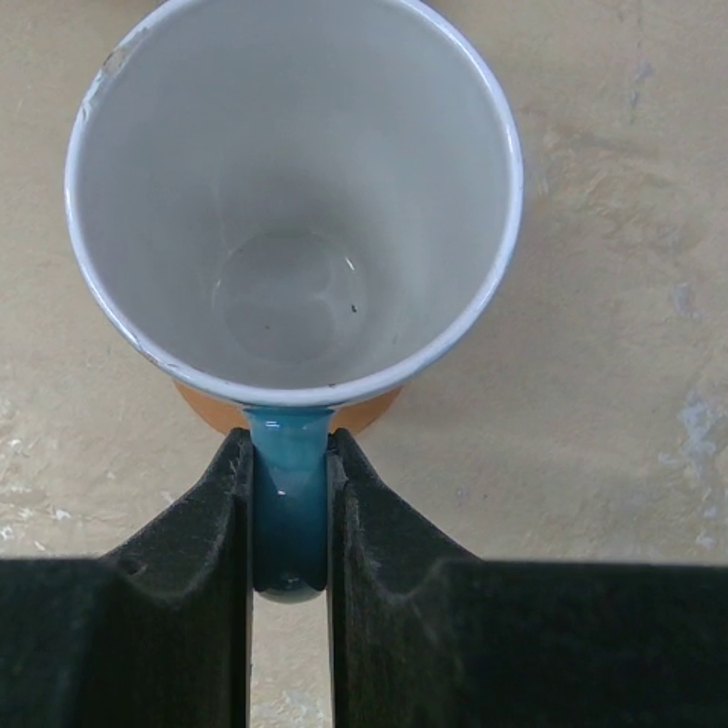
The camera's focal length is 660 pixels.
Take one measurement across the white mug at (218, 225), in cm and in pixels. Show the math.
Physical span ~ 7.4 cm
Opposite edges: (71, 140), (441, 354)
Span in pixels = sqrt((441 - 71)**2 + (354 - 140)**2) = 427 px
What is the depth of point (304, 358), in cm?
19.4
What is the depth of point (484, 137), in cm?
12.1
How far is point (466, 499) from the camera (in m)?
0.229
